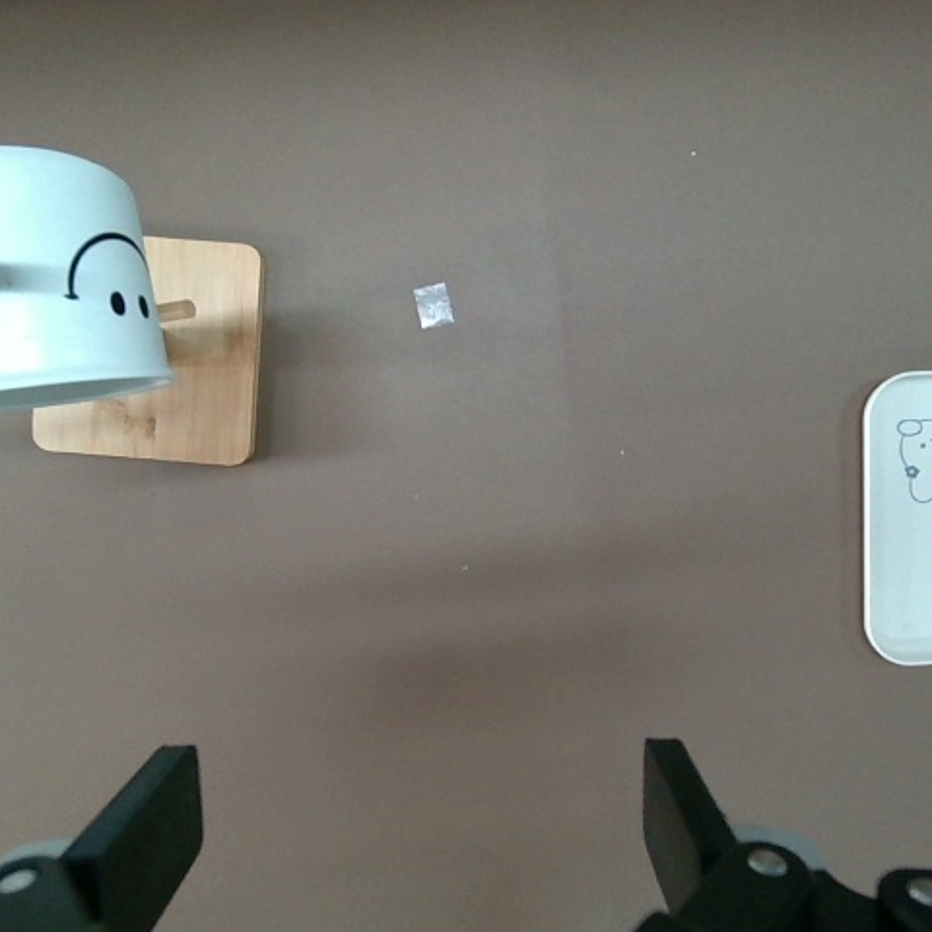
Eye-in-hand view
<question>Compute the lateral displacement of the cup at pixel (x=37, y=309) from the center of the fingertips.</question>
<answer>That's 5.8 inches left.</answer>
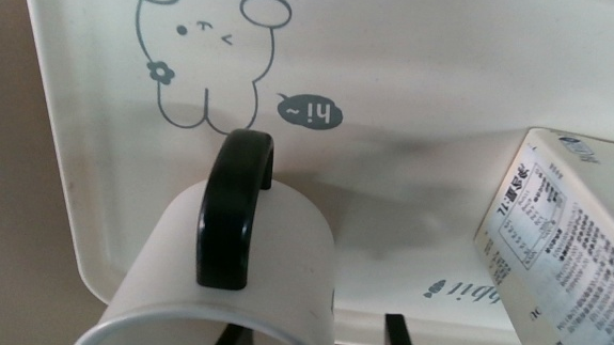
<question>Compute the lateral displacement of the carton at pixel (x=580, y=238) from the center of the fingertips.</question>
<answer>That's 3.7 inches right.</answer>
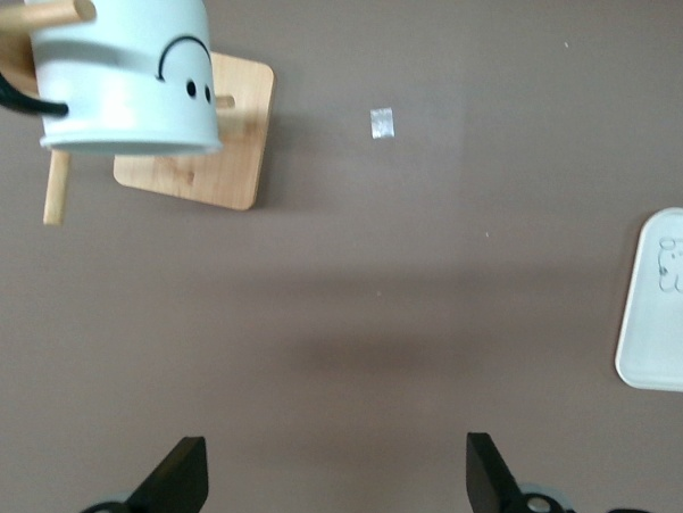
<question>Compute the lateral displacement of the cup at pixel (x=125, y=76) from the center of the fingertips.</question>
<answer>That's 4.3 inches left.</answer>
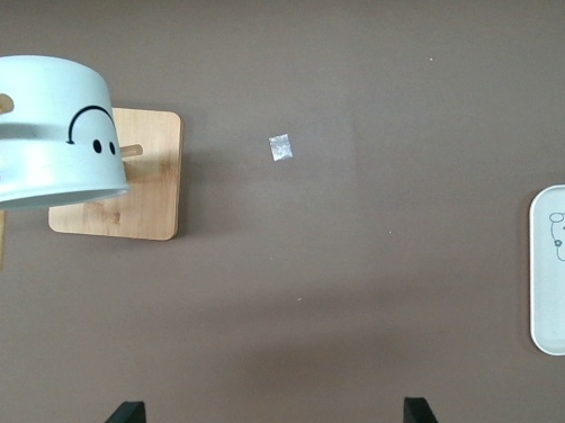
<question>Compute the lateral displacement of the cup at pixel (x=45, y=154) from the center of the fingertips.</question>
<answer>That's 5.9 inches left.</answer>
